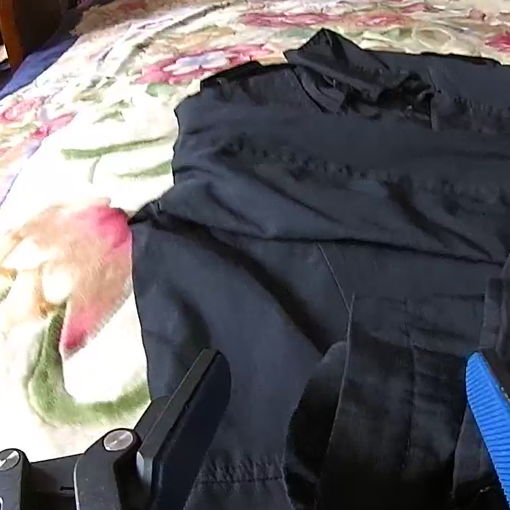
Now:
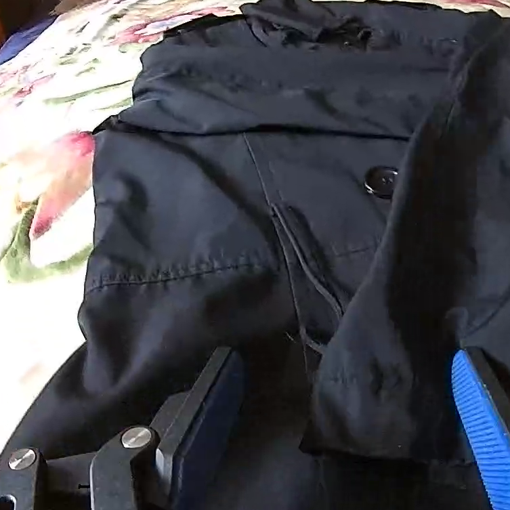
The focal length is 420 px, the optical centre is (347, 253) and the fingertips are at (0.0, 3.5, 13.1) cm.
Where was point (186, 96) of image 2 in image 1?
[242, 184]
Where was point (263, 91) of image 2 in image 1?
[331, 180]
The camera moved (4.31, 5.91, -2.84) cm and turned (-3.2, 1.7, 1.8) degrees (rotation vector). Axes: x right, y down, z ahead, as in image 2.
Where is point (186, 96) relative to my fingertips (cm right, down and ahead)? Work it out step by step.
Match in image 1: (242, 184)
Lens distortion: too large to triangulate
Depth by eye ≈ 27.3 cm
Right of the camera ≈ -11.6 cm
Down from the camera ≈ -11.4 cm
From the fingertips = (right, down, depth) - fingertips = (-11.6, -11.4, 27.3) - (0.0, 3.5, 13.1) = (-11.6, -14.9, 14.2) cm
Would the fingertips close on that exact spot? no
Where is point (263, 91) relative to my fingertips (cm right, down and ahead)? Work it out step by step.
Match in image 1: (331, 180)
Lens distortion: too large to triangulate
Depth by eye ≈ 29.4 cm
Right of the camera ≈ -6.3 cm
Down from the camera ≈ -12.2 cm
From the fingertips = (right, down, depth) - fingertips = (-6.3, -12.2, 29.4) - (0.0, 3.5, 13.1) = (-6.3, -15.7, 16.3) cm
Would the fingertips close on that exact spot? no
